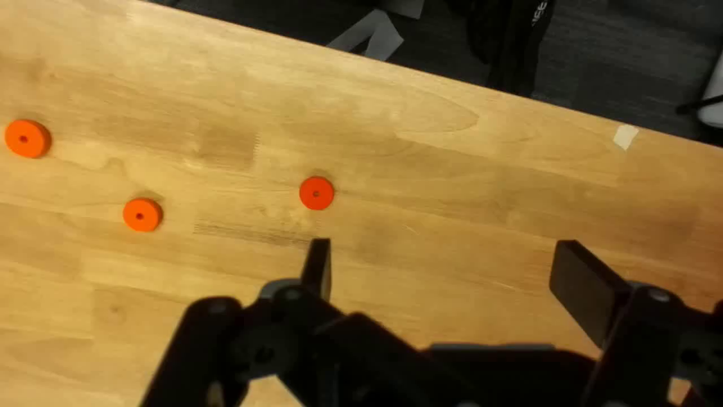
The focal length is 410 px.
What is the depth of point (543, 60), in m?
1.17
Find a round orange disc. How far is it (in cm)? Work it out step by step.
Pixel: (26, 133)
Opposite edges: (27, 120), (27, 157)
Apparent size = 157 - 120 = 37 px
Physical size ≈ 3.6 cm
Distance = focal length · physical size / apparent size = 410 · 3.6 / 37 = 39.9 cm
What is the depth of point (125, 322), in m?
0.48
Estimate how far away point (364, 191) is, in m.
0.46
